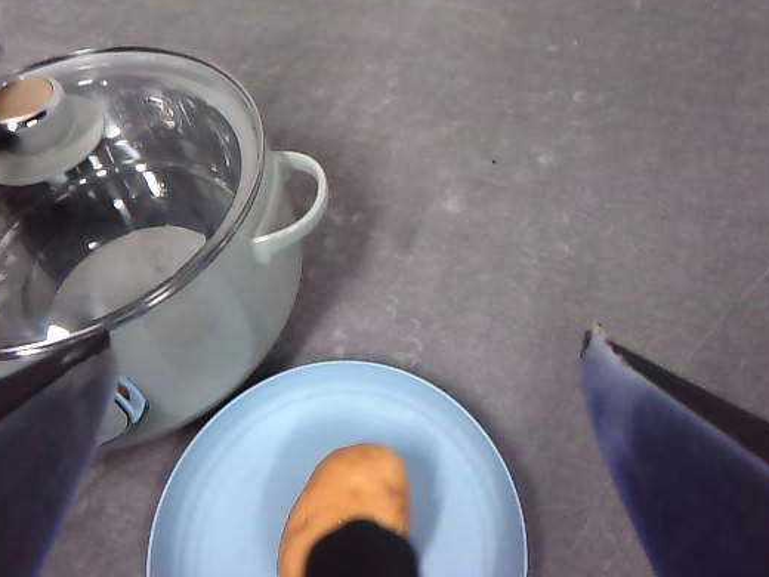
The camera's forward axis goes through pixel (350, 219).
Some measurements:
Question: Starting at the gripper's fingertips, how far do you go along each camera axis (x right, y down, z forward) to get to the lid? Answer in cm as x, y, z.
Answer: (-23.0, -0.4, 34.0)

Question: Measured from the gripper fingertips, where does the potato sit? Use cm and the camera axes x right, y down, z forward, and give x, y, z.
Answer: (0.5, 10.6, 20.3)

